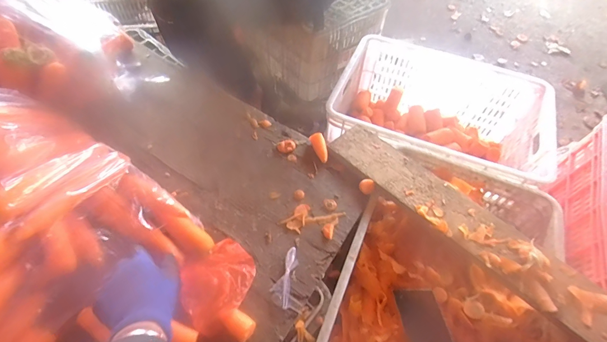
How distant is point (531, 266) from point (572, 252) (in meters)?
0.26

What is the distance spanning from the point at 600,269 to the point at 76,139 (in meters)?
0.96

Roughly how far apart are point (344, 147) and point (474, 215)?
10.66 inches

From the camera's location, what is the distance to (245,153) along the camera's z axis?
2.168ft

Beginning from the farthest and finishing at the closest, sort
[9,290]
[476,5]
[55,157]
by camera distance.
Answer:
[476,5], [55,157], [9,290]

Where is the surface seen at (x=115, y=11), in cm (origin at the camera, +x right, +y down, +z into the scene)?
(-66.1, -55.9, 114.5)

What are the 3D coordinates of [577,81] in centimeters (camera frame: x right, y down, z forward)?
(110.8, -36.2, 132.1)

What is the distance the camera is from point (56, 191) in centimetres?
46.1

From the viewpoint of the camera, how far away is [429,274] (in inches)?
23.84

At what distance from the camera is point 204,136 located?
0.67m

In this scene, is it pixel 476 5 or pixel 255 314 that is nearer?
pixel 255 314

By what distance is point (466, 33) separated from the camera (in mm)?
1453

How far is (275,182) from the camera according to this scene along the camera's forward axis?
2.051ft

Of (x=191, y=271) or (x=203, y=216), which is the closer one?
(x=191, y=271)

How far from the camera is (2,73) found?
53.7cm

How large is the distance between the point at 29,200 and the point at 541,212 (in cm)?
88.6

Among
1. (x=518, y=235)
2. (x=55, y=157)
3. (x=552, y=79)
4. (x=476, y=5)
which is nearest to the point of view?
(x=55, y=157)

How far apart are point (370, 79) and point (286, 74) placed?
0.28m

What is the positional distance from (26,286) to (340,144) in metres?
0.55

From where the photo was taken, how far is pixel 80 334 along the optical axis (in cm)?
45.4

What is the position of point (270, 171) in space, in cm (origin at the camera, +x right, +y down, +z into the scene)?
(-6.4, 0.2, 63.9)

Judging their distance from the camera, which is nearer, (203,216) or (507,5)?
(203,216)

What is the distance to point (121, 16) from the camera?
1.17 m
